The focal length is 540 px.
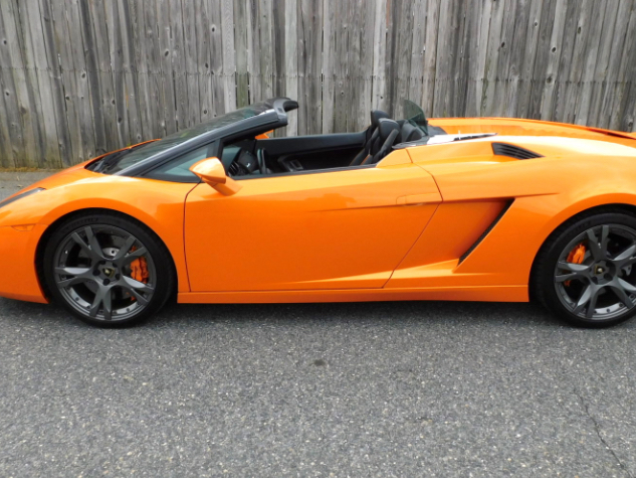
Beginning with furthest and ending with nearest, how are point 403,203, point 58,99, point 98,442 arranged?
point 58,99
point 403,203
point 98,442

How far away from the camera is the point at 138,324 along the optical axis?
2.97 metres

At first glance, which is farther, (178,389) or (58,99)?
(58,99)

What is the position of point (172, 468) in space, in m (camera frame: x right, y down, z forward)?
(-0.53, 0.83, 1.95)

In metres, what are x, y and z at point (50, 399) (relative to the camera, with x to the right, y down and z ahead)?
(-1.16, 0.69, 2.35)

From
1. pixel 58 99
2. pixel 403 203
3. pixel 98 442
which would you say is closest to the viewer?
pixel 98 442

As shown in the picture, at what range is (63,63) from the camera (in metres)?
6.16

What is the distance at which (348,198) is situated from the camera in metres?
2.72

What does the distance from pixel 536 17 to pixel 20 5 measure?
5.70 meters

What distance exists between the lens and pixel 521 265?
2.80 m

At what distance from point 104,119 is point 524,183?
5.19 m

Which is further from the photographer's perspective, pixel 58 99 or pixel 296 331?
pixel 58 99

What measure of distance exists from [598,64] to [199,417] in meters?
6.09

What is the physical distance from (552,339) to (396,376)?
930mm

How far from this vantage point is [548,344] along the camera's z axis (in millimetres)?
2739

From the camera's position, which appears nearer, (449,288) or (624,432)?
(624,432)

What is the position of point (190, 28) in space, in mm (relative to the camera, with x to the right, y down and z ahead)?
(-1420, -2341, 6046)

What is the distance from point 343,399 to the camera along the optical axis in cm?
233

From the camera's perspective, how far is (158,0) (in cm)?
596

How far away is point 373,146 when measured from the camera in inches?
132

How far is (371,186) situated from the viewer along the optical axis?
2729 millimetres

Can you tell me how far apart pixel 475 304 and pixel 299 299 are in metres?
1.12

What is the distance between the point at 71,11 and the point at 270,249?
15.7ft
